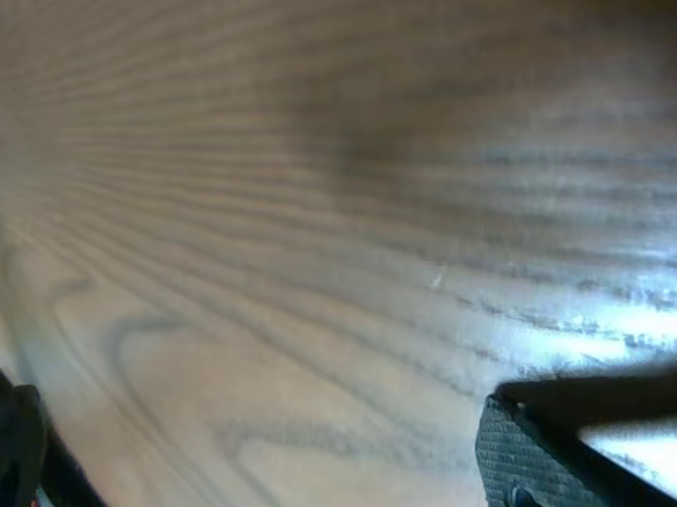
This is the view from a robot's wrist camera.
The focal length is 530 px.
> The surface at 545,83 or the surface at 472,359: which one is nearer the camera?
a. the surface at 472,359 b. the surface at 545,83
b
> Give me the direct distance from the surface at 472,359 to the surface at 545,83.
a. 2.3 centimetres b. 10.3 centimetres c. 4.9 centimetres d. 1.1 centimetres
c
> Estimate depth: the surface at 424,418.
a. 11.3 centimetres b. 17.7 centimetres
a
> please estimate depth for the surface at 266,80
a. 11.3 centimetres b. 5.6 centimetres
a
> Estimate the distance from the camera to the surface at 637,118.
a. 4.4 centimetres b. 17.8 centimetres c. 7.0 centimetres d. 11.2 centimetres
c
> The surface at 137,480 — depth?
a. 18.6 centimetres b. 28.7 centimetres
b
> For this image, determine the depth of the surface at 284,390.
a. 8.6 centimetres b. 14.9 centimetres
b
